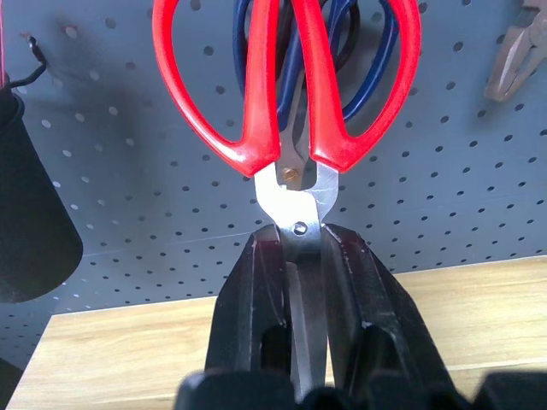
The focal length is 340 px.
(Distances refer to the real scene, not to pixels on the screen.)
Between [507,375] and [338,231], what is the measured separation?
0.05 meters

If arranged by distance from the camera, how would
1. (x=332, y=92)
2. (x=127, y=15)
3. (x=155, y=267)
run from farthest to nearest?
(x=155, y=267)
(x=127, y=15)
(x=332, y=92)

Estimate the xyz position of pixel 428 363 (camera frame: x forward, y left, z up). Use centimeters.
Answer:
(6.0, -2.8, -2.8)

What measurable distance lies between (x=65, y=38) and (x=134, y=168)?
92 millimetres

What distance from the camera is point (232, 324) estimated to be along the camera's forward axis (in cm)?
6.4

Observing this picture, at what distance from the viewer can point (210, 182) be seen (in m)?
0.26

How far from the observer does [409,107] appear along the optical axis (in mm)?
218

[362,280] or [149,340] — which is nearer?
[362,280]

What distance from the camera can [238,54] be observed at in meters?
0.16

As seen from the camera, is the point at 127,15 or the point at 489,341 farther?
the point at 489,341

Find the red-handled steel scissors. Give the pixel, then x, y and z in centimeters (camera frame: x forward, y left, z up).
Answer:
(260,102), at (9.6, 0.4, 3.0)

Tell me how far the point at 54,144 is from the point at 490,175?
1.067 feet

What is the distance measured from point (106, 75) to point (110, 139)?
4.6 centimetres

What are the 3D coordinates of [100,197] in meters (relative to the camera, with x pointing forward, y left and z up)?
(0.270, 0.138, 0.008)

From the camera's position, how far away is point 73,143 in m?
0.23

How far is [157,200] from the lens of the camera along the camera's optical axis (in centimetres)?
27.1

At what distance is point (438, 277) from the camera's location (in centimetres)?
33.7

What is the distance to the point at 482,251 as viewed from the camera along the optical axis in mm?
328
